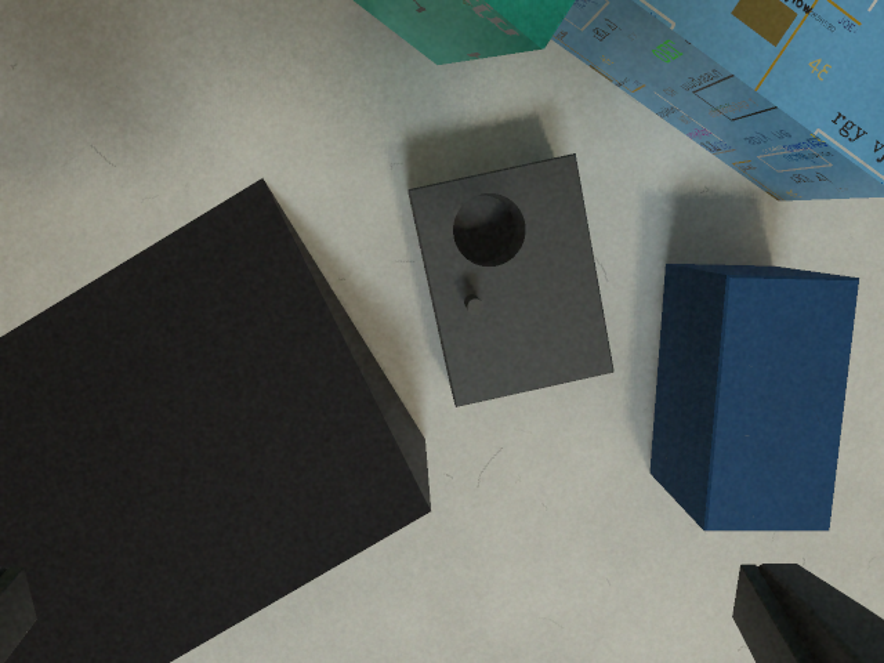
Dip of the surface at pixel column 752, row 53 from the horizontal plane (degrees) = 0
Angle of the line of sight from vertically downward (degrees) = 10
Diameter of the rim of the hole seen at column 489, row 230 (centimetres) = 2.0
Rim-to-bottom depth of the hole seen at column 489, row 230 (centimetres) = 2.0
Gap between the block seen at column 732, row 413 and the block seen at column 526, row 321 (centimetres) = 2.2
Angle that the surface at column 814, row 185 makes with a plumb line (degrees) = 0
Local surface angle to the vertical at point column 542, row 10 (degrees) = 74
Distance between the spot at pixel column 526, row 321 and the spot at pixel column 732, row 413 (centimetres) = 5.9
